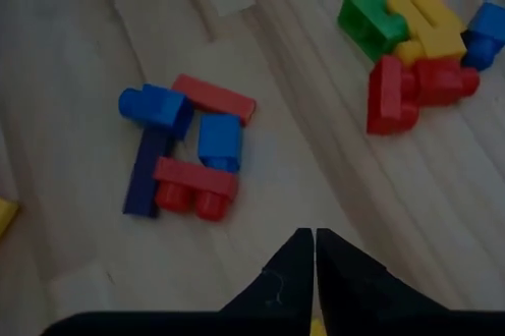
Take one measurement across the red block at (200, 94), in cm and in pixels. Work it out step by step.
Actual size ≈ 7.9 cm
Edge pixels: (173, 84), (252, 113)
Size in the image = √((252 - 173)² + (113 - 84)²) = 84 px
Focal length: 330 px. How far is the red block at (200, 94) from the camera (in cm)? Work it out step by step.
Distance = focal length · actual size / size in the image = 330 · 7.9 / 84 = 31.0 cm
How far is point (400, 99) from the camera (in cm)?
29.5
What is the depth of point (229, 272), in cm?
27.3
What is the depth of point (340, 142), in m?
0.305
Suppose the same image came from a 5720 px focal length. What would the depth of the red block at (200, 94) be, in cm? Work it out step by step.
Distance = focal length · actual size / size in the image = 5720 · 7.9 / 84 = 538.0 cm
